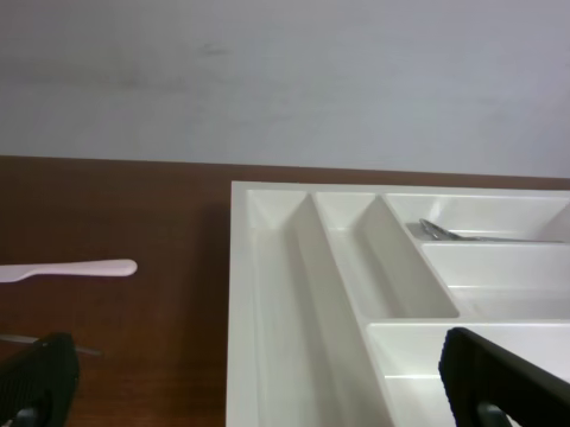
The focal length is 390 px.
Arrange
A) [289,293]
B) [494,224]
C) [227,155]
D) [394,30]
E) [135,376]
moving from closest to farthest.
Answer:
1. [135,376]
2. [289,293]
3. [494,224]
4. [394,30]
5. [227,155]

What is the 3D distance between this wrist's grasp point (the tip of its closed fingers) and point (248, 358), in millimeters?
151

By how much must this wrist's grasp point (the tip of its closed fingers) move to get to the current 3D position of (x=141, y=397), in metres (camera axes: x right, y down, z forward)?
(-0.092, 0.093, 0.162)

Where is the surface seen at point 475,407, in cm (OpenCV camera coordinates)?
(4.1, 4.2, 8.5)

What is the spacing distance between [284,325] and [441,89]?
1.480ft

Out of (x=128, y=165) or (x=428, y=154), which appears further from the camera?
(x=428, y=154)

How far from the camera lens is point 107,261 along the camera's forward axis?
0.373 meters

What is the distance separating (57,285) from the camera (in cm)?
34.1

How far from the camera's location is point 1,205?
0.446 meters

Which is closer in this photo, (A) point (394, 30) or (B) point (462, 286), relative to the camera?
(B) point (462, 286)

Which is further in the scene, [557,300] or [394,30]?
[394,30]

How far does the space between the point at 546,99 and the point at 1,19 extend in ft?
2.629

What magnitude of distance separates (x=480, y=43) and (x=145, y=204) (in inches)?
20.66

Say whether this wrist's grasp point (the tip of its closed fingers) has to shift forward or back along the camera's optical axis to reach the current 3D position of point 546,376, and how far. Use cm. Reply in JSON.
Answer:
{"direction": "back", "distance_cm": 2.5}

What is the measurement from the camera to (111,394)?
0.257 meters

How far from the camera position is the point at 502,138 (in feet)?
2.117

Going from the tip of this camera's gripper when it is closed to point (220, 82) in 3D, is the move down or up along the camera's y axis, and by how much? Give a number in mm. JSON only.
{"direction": "up", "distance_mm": 226}

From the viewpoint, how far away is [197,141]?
0.597m

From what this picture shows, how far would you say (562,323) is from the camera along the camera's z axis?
297 mm

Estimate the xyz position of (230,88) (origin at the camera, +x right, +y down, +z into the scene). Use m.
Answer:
(-0.080, -0.184, 0.564)

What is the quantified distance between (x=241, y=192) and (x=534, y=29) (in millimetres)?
494

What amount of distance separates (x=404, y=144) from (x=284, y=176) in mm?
205

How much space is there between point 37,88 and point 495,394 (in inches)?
25.34

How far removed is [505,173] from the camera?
67.7 cm

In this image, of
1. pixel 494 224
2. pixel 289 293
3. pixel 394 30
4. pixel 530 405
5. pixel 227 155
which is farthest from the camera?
pixel 227 155

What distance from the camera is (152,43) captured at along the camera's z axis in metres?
0.524

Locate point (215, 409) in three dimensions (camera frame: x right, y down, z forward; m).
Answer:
(-0.047, 0.133, 0.256)
